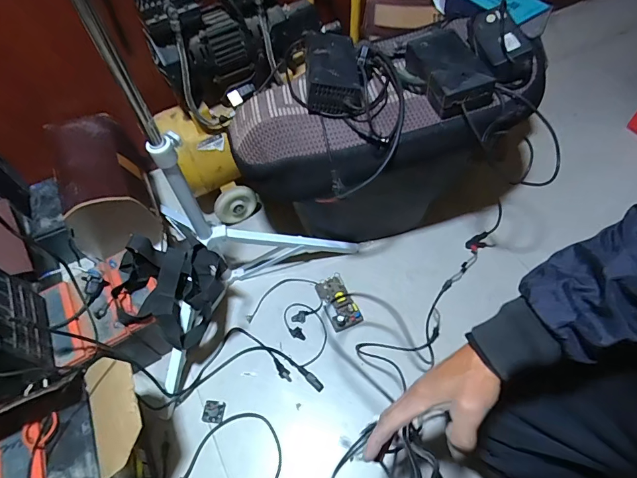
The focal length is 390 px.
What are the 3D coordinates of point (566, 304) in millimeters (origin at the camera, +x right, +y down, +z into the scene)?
(241, 63, 381)

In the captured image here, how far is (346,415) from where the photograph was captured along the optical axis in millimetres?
774

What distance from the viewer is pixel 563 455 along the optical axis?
0.51 m

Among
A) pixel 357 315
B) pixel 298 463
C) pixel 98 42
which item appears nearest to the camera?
pixel 98 42

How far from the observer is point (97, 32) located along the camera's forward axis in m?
0.44

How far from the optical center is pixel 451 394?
39.3cm

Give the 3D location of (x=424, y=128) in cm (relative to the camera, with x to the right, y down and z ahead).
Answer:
(18.7, -19.7, 69.7)

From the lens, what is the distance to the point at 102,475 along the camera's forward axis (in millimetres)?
561

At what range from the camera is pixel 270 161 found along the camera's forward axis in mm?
727

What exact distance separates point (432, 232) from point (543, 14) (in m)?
0.54

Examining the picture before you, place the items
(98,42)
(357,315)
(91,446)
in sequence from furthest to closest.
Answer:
(357,315)
(91,446)
(98,42)

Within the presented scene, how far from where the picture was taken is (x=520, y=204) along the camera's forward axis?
3.365ft

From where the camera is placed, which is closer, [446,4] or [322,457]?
[322,457]

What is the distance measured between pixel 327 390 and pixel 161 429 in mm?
334

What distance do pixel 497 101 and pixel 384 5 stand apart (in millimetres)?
515

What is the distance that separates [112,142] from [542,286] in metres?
0.88

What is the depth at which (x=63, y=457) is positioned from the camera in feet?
1.92

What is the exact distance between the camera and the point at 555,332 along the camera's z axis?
38.6 centimetres

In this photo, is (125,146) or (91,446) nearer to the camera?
(91,446)

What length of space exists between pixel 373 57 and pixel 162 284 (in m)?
0.59

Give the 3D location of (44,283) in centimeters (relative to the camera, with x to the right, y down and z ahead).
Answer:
(-58.1, 9.5, 83.3)

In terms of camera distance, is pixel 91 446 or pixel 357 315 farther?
pixel 357 315

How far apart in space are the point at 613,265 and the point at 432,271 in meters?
0.57
